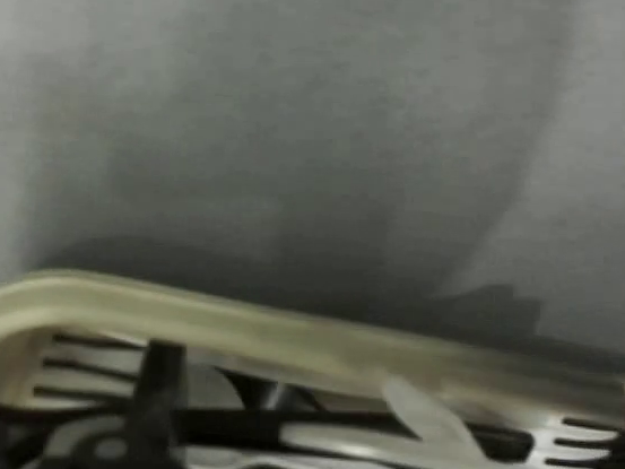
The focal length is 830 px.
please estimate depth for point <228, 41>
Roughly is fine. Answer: 0.16 m
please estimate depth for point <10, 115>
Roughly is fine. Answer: 0.16 m
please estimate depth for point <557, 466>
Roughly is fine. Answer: 0.19 m
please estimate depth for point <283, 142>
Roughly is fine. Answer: 0.17 m
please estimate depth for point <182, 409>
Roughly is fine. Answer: 0.14 m
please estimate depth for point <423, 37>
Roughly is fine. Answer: 0.16 m
